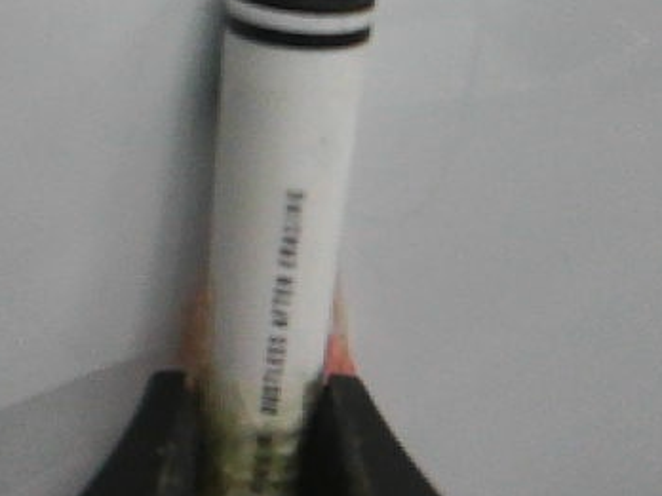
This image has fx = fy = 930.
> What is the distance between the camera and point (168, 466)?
9.0 centimeters
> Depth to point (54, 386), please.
11.8 centimeters
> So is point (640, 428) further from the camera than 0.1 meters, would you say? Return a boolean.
true
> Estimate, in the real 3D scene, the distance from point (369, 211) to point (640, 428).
13.0 centimeters
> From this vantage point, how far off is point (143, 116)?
9.9 centimeters
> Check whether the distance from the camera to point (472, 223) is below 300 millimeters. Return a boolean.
true
